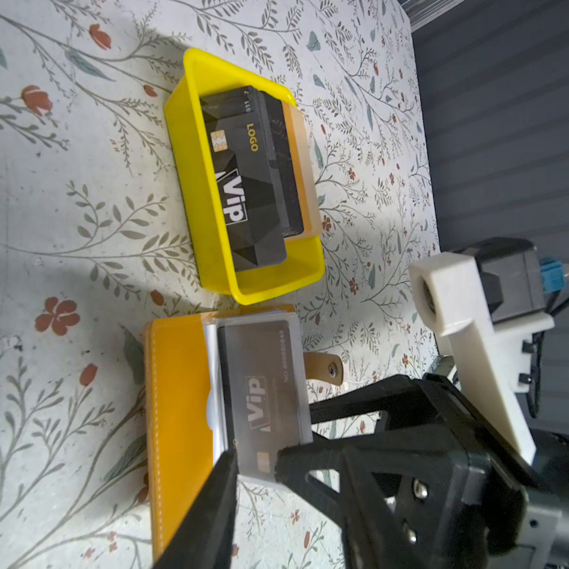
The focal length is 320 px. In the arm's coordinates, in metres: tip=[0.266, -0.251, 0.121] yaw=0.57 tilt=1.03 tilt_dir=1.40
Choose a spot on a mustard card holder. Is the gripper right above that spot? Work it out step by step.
Mustard card holder: at (177, 418)
Going straight down, the gripper lands at: (169, 437)
Error right in the picture ~ 0.003 m
Error up in the picture ~ 0.006 m
Picture right, in the arm's axes = (cos(yaw), sin(yaw)) = (cos(0.57), sin(0.57)) = (0.842, 0.540)
Picture up, in the arm's axes = (-sin(yaw), cos(yaw)) = (-0.540, 0.842)
Move = error right * picture right + error up * picture up = 0.003 * (0.842, 0.540) + 0.006 * (-0.540, 0.842) = (-0.001, 0.007) m
Goal = tip + move = (0.266, -0.251) + (-0.001, 0.007) = (0.265, -0.244) m
Length of the move = sqrt((-0.001)**2 + 0.007**2) = 0.007 m
Lined up (within 0.02 m)? 0.007 < 0.02, so yes
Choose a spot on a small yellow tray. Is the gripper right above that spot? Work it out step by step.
Small yellow tray: at (264, 290)
Going straight down, the gripper lands at: (169, 437)
Error right in the picture ~ 0.058 m
Error up in the picture ~ 0.068 m
Picture right, in the arm's axes = (cos(yaw), sin(yaw)) = (cos(0.57), sin(0.57)) = (0.842, 0.540)
Picture up, in the arm's axes = (-sin(yaw), cos(yaw)) = (-0.540, 0.842)
Move = error right * picture right + error up * picture up = 0.058 * (0.842, 0.540) + 0.068 * (-0.540, 0.842) = (0.012, 0.089) m
Goal = tip + move = (0.266, -0.251) + (0.012, 0.089) = (0.278, -0.162) m
Length of the move = sqrt(0.012**2 + 0.089**2) = 0.090 m
Lined up (within 0.02 m)? 0.090 >= 0.02, so no
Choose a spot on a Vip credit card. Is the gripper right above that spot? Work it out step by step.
Vip credit card: at (260, 384)
Going straight down, the gripper lands at: (169, 437)
Error right in the picture ~ 0.056 m
Error up in the picture ~ 0.017 m
Picture right, in the arm's axes = (cos(yaw), sin(yaw)) = (cos(0.57), sin(0.57)) = (0.842, 0.540)
Picture up, in the arm's axes = (-sin(yaw), cos(yaw)) = (-0.540, 0.842)
Move = error right * picture right + error up * picture up = 0.056 * (0.842, 0.540) + 0.017 * (-0.540, 0.842) = (0.038, 0.045) m
Goal = tip + move = (0.266, -0.251) + (0.038, 0.045) = (0.304, -0.206) m
Length of the move = sqrt(0.038**2 + 0.045**2) = 0.059 m
Lined up (within 0.02 m)? 0.059 >= 0.02, so no
